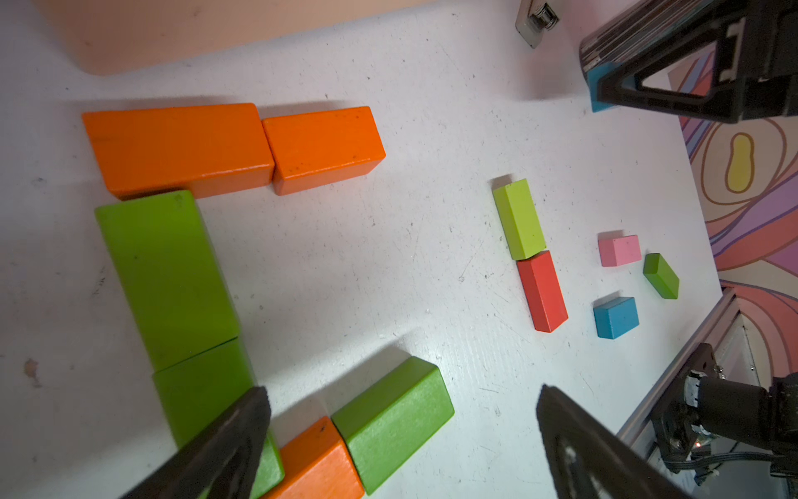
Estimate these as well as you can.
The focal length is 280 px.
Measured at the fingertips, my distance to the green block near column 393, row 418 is 56 mm.
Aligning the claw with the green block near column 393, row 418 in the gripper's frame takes 3 mm left and 49 mm down.
